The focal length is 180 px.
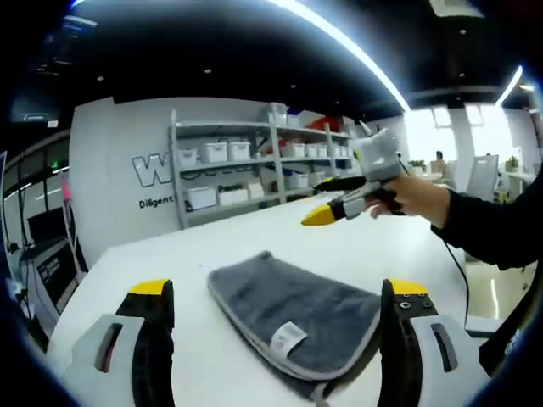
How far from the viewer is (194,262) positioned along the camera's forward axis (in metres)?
0.509

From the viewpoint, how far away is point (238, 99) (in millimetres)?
3086

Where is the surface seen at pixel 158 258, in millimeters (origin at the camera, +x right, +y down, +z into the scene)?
(-438, 207, 550)

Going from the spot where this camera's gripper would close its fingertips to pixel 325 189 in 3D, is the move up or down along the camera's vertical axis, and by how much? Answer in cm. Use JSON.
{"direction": "up", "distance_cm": 8.1}

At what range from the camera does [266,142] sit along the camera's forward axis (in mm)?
3320

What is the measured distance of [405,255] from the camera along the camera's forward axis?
1.119 feet

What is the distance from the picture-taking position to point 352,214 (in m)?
0.243

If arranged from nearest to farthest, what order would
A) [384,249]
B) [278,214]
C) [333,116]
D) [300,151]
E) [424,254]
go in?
[424,254]
[384,249]
[278,214]
[300,151]
[333,116]

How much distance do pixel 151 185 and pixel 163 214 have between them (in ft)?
1.532

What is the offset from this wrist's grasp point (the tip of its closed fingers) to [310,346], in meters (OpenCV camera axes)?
(0.044, 0.114, 0.030)

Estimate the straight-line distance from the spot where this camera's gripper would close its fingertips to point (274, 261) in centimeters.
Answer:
28.8

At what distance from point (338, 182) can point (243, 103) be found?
3.478 m

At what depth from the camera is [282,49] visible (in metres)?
2.093

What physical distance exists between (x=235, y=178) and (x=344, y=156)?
276.7cm

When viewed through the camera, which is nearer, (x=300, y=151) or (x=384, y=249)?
(x=384, y=249)

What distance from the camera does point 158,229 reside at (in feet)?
7.407

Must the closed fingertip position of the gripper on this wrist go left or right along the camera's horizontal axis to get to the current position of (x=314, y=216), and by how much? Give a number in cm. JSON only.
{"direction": "right", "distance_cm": 5.9}

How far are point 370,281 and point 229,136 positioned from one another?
3081 mm

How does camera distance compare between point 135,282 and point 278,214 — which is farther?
point 278,214

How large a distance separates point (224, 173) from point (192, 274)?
2.638 m

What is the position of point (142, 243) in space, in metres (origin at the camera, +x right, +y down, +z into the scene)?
(-0.706, 0.219, 0.757)

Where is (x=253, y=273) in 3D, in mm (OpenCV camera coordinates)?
(-45, 146, 353)

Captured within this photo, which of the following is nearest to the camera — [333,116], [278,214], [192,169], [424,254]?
[424,254]

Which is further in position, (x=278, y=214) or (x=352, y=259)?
(x=278, y=214)

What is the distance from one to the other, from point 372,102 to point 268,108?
331.2cm

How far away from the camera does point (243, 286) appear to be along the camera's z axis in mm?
309

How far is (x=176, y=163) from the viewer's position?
1.890m
